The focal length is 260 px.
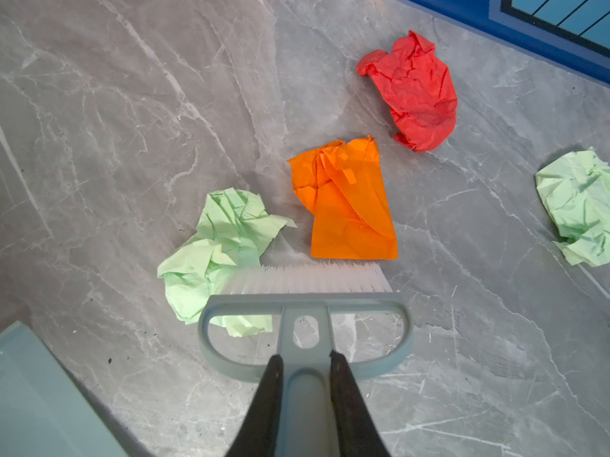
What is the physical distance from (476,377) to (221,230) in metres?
0.249

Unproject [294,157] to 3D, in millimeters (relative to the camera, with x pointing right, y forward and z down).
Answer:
(-10, 233, -61)

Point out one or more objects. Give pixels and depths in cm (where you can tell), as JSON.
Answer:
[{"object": "orange scrap", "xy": [345, 206], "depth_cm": 22.5}, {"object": "brush", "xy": [306, 294]}, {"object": "green scrap", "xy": [222, 241], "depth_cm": 18.2}, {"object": "table", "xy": [88, 118], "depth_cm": 20.4}, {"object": "red scrap", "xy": [413, 90], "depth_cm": 24.7}]

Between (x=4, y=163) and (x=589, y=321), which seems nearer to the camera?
(x=4, y=163)

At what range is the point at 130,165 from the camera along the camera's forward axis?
204mm

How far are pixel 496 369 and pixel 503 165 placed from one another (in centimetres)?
19.5

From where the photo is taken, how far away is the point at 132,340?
0.185 m

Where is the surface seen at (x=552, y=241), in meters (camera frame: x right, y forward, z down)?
(0.264, 0.272, 0.013)

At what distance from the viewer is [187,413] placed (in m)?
0.184

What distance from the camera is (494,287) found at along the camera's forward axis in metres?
0.249

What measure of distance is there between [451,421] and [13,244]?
14.05 inches

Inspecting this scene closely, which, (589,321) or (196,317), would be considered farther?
(589,321)

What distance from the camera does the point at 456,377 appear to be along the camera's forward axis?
0.742ft

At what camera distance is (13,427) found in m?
0.165

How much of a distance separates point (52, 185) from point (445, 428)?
35.7 centimetres

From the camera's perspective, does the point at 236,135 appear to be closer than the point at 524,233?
Yes

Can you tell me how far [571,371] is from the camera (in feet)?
0.818

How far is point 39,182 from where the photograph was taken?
7.48 inches
